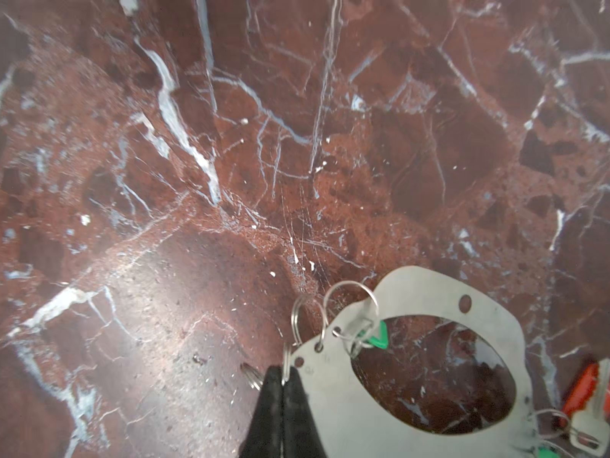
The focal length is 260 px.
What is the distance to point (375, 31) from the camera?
0.636 feet

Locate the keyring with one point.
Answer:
[287,363]

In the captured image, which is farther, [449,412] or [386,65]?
[386,65]

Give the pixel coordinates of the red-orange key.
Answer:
(588, 390)

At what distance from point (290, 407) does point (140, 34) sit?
0.761ft

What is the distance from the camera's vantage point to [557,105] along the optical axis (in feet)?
0.67

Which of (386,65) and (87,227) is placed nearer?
(87,227)

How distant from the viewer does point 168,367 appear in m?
0.15

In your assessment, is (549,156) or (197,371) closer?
(197,371)

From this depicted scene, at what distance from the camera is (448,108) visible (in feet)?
0.63

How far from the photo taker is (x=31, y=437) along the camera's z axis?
13.3 centimetres

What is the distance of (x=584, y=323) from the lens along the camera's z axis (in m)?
0.18

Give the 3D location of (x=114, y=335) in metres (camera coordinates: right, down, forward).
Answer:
(-0.117, 0.061, 0.146)

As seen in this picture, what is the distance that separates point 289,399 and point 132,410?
131 millimetres

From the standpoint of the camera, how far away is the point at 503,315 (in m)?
0.18

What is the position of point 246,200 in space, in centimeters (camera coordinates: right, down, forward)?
(-4.0, -1.8, 16.7)

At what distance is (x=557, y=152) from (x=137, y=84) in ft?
0.96

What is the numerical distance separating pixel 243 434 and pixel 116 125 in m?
0.20

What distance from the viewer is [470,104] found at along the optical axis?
0.640 feet
